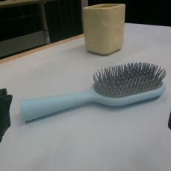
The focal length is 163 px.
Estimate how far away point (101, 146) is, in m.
0.185
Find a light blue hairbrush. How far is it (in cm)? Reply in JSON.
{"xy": [109, 87], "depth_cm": 23.6}
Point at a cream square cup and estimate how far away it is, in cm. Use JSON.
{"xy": [104, 28], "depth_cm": 37.6}
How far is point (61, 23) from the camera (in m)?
2.451
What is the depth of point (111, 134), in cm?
20.0
